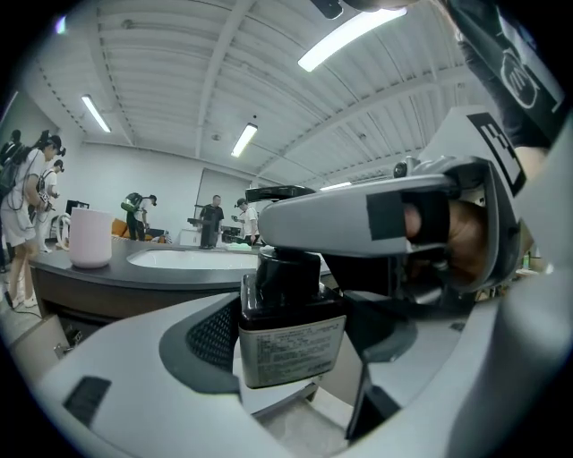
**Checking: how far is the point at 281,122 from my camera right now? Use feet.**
6.9 ft

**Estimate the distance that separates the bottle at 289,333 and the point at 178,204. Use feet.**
13.5 ft

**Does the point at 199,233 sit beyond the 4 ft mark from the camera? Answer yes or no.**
Yes

